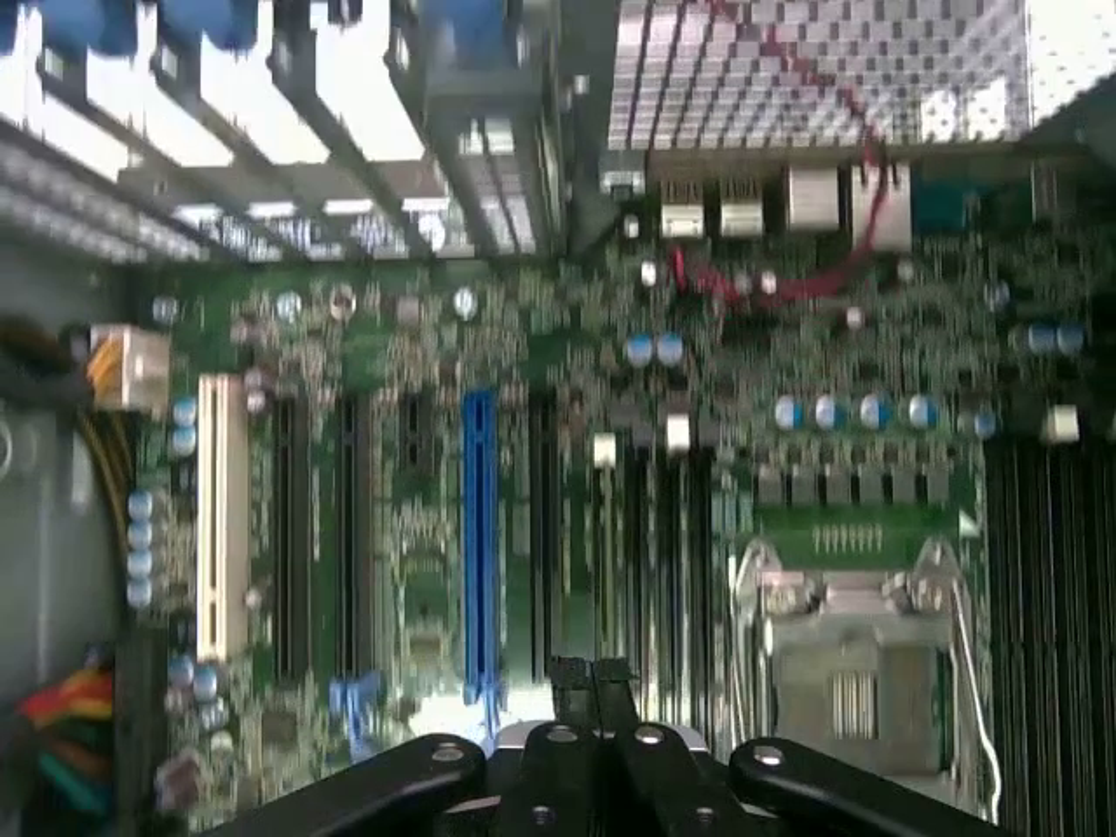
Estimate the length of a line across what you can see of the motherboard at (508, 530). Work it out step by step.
Physical span ≈ 27.1 cm
Edges: (130, 539), (984, 520)
Span in the image = √((984 − 130)² + (539 − 520)²) = 854 px
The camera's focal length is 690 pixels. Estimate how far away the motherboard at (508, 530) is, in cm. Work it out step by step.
Depth = focal length × physical span / span in the image = 690 × 27.1 / 854 = 21.9 cm
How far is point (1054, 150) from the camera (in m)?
0.19
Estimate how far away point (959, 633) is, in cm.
21.3
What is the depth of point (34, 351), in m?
0.18
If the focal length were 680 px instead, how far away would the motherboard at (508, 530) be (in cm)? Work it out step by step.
Depth = focal length × physical span / span in the image = 680 × 27.1 / 854 = 21.6 cm
